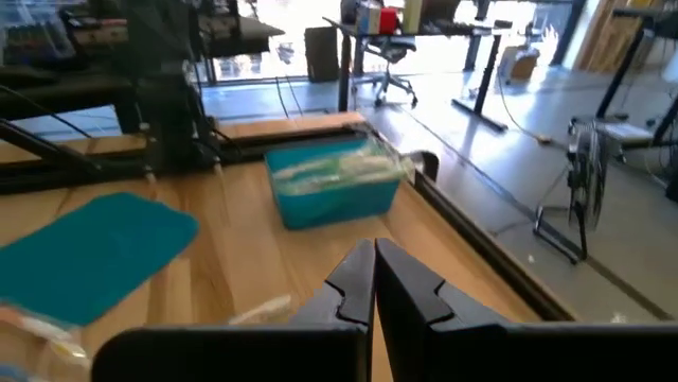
Of the spot at pixel column 530, row 20 and the spot at pixel column 528, row 134, the one sitting further away is the spot at pixel column 530, row 20.
The spot at pixel column 82, row 235 lies at a distance from the spot at pixel column 530, row 20 of about 495.1 centimetres.
The camera is separated from the spot at pixel column 232, row 268 by 42.1 centimetres.
Comparing the spot at pixel column 106, row 115 with the spot at pixel column 247, row 252, the object at greater depth is the spot at pixel column 106, row 115.
Looking at the spot at pixel column 625, row 220 and the spot at pixel column 82, row 235, the camera sits closer to the spot at pixel column 82, row 235.
